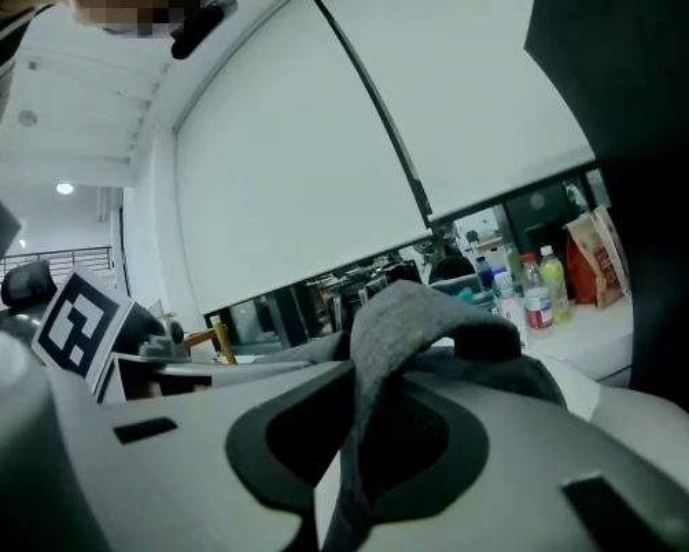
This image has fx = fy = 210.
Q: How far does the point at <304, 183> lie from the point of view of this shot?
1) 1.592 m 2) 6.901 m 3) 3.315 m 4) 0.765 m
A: 4) 0.765 m
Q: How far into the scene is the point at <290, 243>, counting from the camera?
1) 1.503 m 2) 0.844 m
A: 2) 0.844 m
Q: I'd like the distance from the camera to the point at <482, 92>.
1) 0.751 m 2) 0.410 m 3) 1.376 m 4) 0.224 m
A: 2) 0.410 m
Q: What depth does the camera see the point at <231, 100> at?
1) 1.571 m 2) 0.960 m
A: 2) 0.960 m
